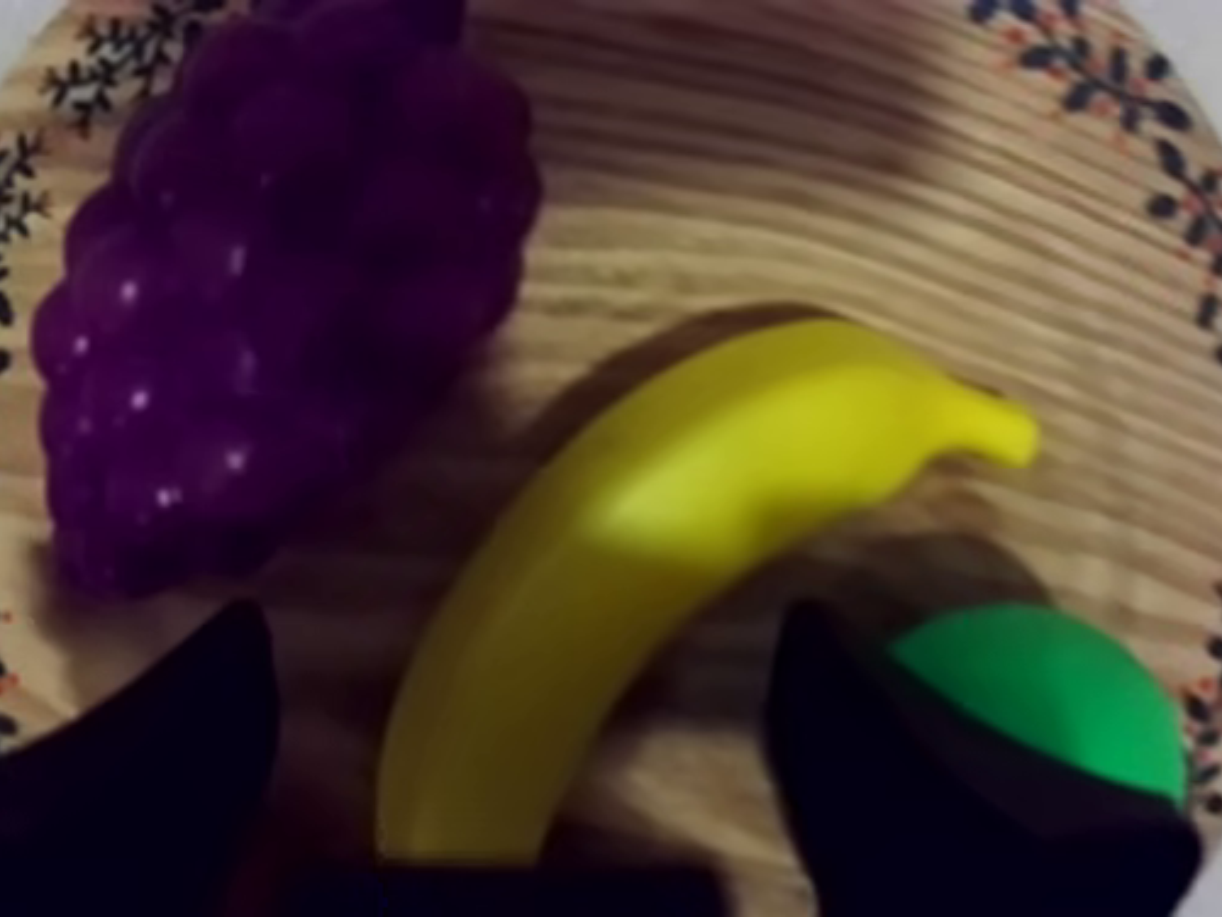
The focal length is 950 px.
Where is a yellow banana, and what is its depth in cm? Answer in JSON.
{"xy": [691, 501], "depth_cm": 13.1}
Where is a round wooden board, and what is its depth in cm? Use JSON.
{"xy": [740, 149], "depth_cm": 15.5}
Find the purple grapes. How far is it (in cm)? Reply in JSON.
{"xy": [264, 293], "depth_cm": 11.6}
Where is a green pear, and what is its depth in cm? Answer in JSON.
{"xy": [1032, 698], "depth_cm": 12.0}
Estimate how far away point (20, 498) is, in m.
0.159
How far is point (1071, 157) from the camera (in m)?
0.150
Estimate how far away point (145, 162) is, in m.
0.114
